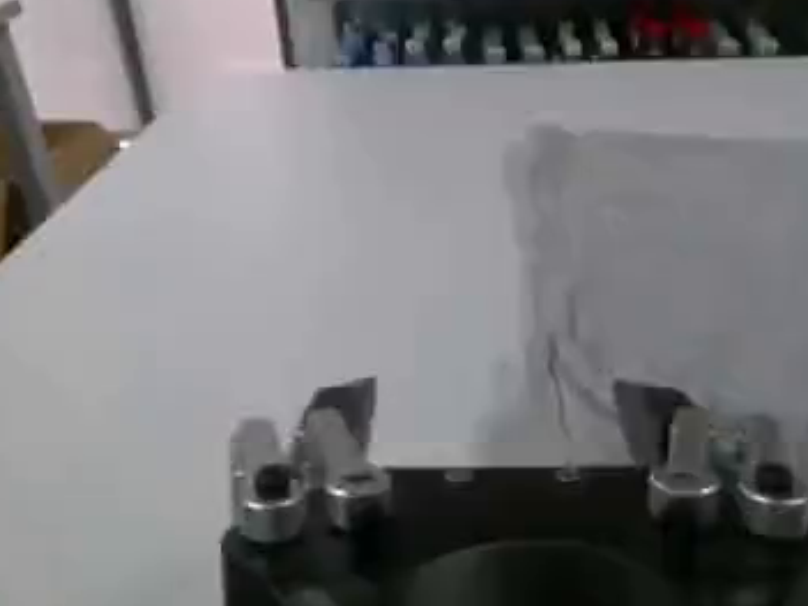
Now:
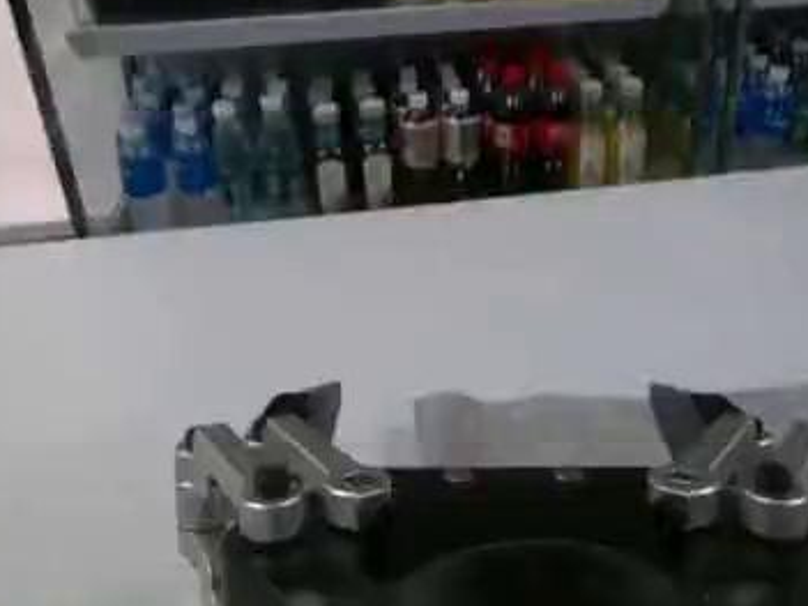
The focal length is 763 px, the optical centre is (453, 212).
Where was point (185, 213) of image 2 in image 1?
hidden
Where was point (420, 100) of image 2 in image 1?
[574, 48]
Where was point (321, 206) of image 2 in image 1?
hidden
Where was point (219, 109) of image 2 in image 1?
[411, 45]
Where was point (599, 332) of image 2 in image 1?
[646, 121]
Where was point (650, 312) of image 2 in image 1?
[683, 115]
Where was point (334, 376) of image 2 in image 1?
[484, 129]
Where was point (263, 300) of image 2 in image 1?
[446, 99]
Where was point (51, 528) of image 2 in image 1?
[338, 166]
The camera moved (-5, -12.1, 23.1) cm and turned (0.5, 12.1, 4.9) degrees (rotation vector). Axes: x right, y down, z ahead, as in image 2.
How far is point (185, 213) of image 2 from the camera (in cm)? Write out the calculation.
Match in image 1: hidden, so can't triangulate
Depth ≈ 119.3 cm
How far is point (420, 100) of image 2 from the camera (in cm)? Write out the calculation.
Match in image 1: (574, 48)
Lens distortion: small
Without the rotation = (574, 48) rotated by (-0.5, -12.1, -4.9) degrees = (398, 54)
Disparity in y = 54 - 100 = -46 px
Pixels from centre = 54 - 212 = -158 px
Depth = (focal length × move down - pixels from centre × move ahead) / disparity = (763 × (-12.1) - (-158) × 23.1) / (-46) = (-9232.3 - (-3649.8)) / (-46) = -5582.5 / (-46) = 121.4 cm
